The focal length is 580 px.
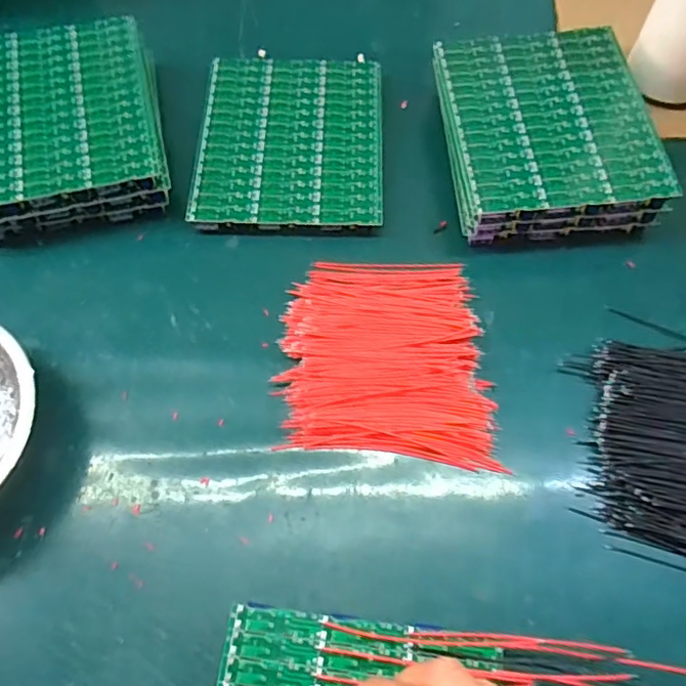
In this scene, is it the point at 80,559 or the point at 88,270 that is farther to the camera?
the point at 88,270

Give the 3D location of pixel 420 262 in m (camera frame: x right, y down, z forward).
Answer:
(0.050, -0.052, 0.377)

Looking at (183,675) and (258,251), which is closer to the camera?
(183,675)

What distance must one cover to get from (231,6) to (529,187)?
0.301 meters

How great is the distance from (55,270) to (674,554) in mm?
392

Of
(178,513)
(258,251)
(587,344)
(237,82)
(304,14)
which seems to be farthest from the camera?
(304,14)

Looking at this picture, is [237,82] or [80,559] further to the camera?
[237,82]

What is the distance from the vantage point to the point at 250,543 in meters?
0.301

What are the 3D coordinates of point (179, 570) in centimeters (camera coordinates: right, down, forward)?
(-8.3, 11.6, 29.6)

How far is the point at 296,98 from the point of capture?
0.420 metres

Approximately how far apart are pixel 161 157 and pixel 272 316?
126 millimetres

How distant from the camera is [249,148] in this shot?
399 millimetres

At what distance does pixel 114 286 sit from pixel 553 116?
30.2cm

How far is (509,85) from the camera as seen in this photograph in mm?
389

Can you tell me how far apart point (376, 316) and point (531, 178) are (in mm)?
128

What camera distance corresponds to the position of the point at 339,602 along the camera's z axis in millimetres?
289

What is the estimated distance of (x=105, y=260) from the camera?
0.377 meters

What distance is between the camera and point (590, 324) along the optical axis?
352 millimetres

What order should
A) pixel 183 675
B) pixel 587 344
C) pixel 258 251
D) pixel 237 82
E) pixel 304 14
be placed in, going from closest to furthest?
pixel 183 675
pixel 587 344
pixel 258 251
pixel 237 82
pixel 304 14

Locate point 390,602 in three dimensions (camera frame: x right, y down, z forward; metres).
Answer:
(0.023, 0.128, 0.287)

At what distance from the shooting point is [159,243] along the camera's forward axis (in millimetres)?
382

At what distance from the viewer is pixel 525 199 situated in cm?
34.8

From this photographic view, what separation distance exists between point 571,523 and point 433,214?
208mm
